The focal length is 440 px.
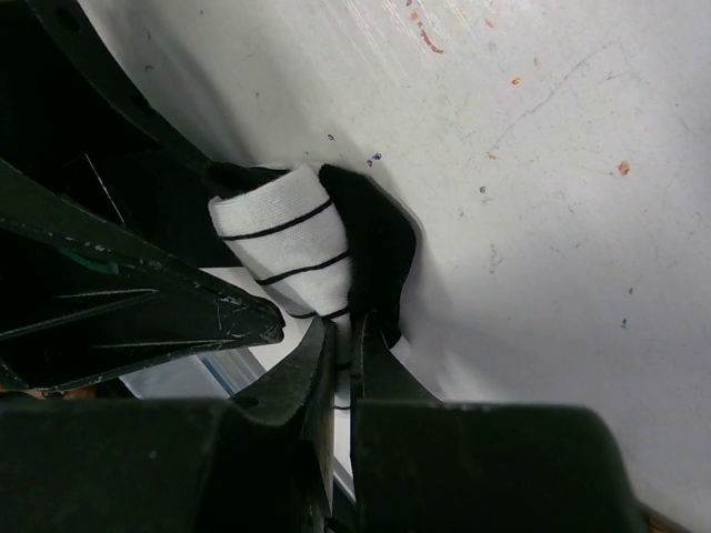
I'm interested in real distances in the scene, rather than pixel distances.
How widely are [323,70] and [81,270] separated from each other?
3.52 inches

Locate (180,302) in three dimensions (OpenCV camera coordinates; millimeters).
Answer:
(-54, 11, 128)

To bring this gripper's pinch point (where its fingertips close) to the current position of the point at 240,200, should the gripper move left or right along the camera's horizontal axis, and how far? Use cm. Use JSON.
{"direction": "left", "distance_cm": 2.7}

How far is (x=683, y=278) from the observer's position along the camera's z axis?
91mm

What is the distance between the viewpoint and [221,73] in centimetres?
14.5

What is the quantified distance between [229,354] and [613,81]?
276mm

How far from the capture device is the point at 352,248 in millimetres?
127

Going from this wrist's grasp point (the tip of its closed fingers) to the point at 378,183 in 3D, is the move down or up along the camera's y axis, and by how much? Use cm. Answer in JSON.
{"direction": "up", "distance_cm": 4.2}

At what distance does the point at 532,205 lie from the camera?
10.3cm

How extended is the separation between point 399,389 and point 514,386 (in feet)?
0.246

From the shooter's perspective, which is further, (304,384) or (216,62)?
(216,62)

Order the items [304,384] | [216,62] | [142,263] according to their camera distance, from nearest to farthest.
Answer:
1. [304,384]
2. [142,263]
3. [216,62]

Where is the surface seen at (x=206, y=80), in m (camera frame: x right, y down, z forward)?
(-0.056, -0.065, 0.152)

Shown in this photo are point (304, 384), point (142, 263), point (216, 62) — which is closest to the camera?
point (304, 384)

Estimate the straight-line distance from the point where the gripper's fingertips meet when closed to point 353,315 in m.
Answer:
0.017

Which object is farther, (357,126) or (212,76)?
(212,76)

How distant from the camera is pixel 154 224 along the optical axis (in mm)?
170

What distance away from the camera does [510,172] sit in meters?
0.102

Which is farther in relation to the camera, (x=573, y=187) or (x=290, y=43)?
(x=290, y=43)

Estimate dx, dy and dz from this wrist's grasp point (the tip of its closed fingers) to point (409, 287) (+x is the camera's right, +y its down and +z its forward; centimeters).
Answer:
(2.0, -1.1, -0.3)

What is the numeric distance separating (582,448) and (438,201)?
0.305 feet

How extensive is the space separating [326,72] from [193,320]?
81mm

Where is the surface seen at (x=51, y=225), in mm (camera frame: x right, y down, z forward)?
(-79, -10, 109)

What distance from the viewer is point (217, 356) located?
319mm

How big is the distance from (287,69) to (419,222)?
59 mm

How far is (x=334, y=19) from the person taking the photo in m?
0.108

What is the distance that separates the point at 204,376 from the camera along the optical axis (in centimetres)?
35.3
